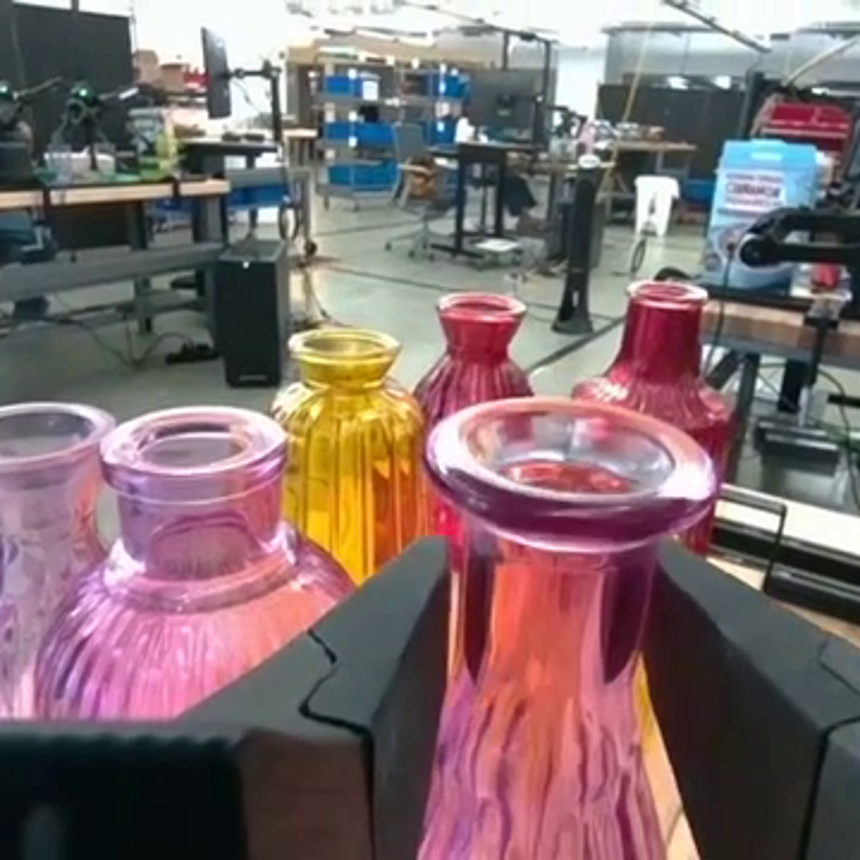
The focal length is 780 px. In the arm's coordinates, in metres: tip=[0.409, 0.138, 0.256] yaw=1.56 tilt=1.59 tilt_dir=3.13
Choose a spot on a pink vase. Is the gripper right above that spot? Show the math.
Pink vase: at (555, 646)
Spot straight below the gripper: (554, 571)
Offset right in the image: about -0.001 m
Offset up in the image: about -0.015 m
Image right, in the arm's axes = (cos(yaw), sin(yaw)) = (cos(1.56), sin(1.56)) = (0.011, 1.000)
Image up, in the arm's axes = (-sin(yaw), cos(yaw)) = (-1.000, 0.011)
Move = offset right * image right + offset up * image up = -0.001 * (0.011, 1.000) + (-0.015) * (-1.000, 0.011) = (0.015, -0.001) m
Goal = tip + move = (0.409, 0.138) + (0.015, -0.001) = (0.424, 0.137) m
Distance to move = sqrt(0.015^2 + (-0.001)^2) = 0.015 m
Lined up (within 0.02 m)? 0.015 < 0.02, so yes
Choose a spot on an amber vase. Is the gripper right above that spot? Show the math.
Amber vase: at (349, 443)
Spot straight below the gripper: (554, 571)
Offset right in the image: about -0.050 m
Offset up in the image: about 0.131 m
Image right, in the arm's axes = (cos(yaw), sin(yaw)) = (cos(1.56), sin(1.56)) = (0.011, 1.000)
Image up, in the arm's axes = (-sin(yaw), cos(yaw)) = (-1.000, 0.011)
Move = offset right * image right + offset up * image up = -0.050 * (0.011, 1.000) + 0.131 * (-1.000, 0.011) = (-0.132, -0.049) m
Goal = tip + move = (0.409, 0.138) + (-0.132, -0.049) = (0.277, 0.089) m
Distance to move = sqrt((-0.132)^2 + (-0.049)^2) = 0.141 m
Lined up (within 0.02 m)? 0.141 >= 0.02, so no
